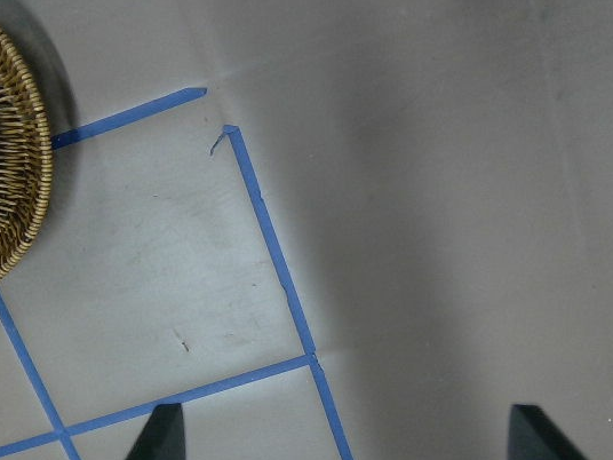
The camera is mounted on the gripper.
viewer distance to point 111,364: 45.5 centimetres.
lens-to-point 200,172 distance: 41.7 centimetres.
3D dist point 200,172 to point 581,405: 37.8 centimetres.
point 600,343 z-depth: 44.9 centimetres.
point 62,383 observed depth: 45.9 centimetres.
